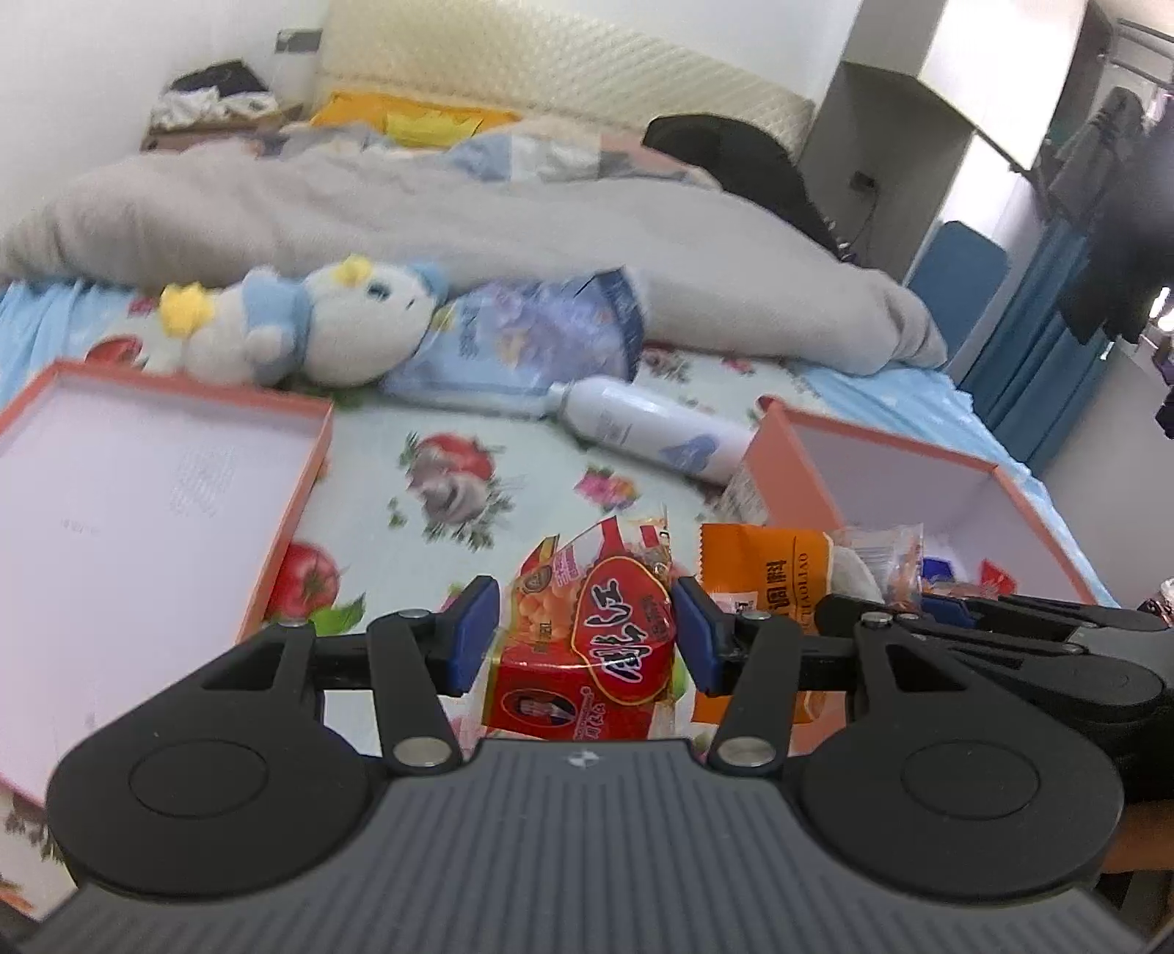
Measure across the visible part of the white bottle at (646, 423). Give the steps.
Real span ≈ 5.9 cm
Edges: (635, 455), (657, 394)
Span in pixels = √((657 - 635)² + (455 - 394)²) = 65 px
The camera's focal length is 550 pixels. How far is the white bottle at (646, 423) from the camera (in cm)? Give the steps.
Distance from the camera = focal length × real span / span in pixels = 550 × 5.9 / 65 = 49.9 cm
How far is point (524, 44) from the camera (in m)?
1.445
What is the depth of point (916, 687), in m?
0.076
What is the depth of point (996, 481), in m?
0.490
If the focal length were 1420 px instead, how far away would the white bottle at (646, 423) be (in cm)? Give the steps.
Distance from the camera = focal length × real span / span in pixels = 1420 × 5.9 / 65 = 128.9 cm
